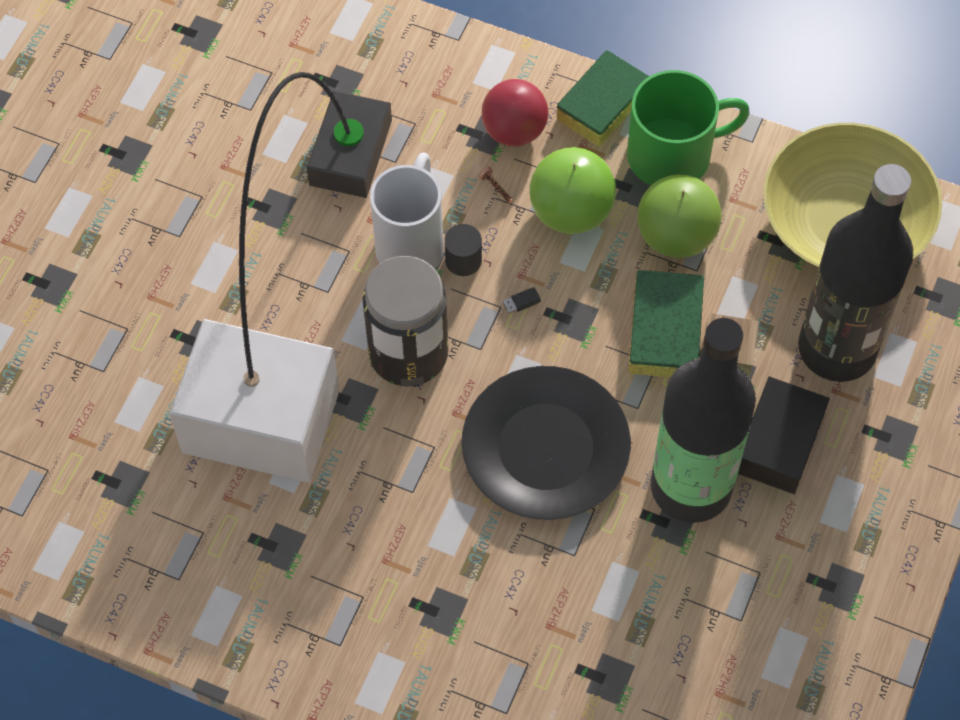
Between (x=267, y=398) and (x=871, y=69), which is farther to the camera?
(x=871, y=69)

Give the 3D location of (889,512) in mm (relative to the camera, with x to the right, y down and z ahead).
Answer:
(375, 140, 1901)

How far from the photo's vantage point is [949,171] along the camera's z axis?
113.94 inches

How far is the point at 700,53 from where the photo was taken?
2986 millimetres

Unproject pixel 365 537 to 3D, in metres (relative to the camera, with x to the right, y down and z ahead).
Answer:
(-0.104, 0.162, 1.892)

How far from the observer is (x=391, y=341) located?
6.154ft

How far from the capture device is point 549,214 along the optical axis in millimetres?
1988

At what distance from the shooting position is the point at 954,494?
75.15 inches

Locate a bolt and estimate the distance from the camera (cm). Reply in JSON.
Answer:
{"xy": [488, 176], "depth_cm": 205.4}

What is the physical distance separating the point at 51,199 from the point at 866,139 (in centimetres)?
80.7

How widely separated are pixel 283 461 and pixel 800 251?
0.537 meters

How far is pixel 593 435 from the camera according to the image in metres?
1.932

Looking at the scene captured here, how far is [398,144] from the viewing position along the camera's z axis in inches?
81.99

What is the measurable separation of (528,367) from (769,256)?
269mm

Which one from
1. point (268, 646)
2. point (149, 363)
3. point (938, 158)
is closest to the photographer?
point (268, 646)

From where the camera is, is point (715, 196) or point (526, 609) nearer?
point (526, 609)

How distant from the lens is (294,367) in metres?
1.871

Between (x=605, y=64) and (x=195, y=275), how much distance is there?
0.463 metres

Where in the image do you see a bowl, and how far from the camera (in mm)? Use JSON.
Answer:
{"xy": [841, 184], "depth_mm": 2054}
